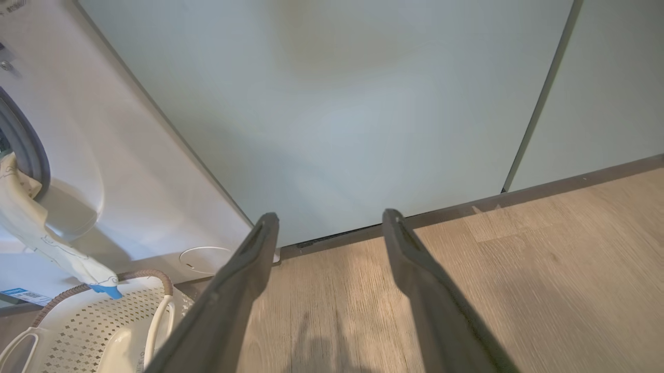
Estimate the distance from the camera to the spot at pixel (48, 205). In inches, please. Answer in JSON.
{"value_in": 13.4}
Say the depth of the spot at pixel (576, 97). In inches, please. Answer in JSON.
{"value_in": 11.8}
Of the spot at pixel (607, 250) and the spot at pixel (364, 58), which is a longer way from the camera? Answer in JSON.
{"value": "spot at pixel (607, 250)"}
